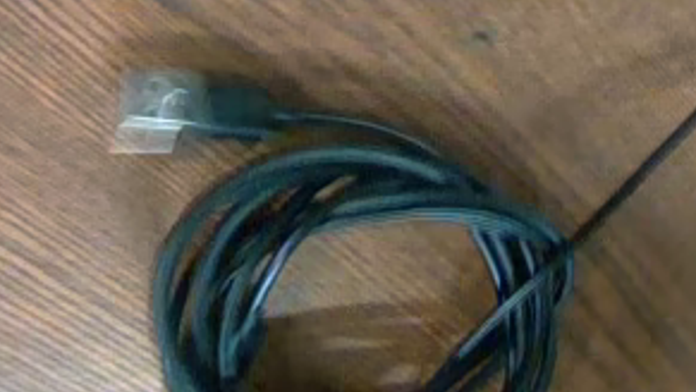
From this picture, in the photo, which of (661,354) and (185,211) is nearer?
(185,211)

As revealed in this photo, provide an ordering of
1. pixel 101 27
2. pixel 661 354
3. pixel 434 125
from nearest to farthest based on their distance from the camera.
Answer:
pixel 101 27, pixel 434 125, pixel 661 354

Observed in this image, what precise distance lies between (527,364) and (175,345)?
3.78 inches

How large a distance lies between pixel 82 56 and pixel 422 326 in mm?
106

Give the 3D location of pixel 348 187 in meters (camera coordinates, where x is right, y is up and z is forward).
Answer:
(0.001, 0.002, 0.201)

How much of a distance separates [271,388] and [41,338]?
0.055m

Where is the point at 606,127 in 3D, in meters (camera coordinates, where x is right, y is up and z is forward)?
(0.075, 0.020, 0.220)

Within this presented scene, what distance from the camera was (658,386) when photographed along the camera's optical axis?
24.5cm

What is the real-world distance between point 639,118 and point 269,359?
0.126 m

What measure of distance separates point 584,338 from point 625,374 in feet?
0.075

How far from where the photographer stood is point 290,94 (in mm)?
196

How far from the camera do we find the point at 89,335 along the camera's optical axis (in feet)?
0.639

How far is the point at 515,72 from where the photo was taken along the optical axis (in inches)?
8.24

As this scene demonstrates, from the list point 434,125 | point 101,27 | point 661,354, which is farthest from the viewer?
point 661,354

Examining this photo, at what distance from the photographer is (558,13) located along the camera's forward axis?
20.9 centimetres

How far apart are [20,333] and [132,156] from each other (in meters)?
0.048

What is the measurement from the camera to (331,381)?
0.699 feet

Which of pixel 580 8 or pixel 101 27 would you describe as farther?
pixel 580 8

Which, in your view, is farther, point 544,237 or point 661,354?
point 661,354

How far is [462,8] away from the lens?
20.2cm

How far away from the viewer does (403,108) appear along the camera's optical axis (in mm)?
204

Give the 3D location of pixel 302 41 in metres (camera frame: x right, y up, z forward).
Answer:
(-0.009, 0.036, 0.194)

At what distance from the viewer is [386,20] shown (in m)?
0.198
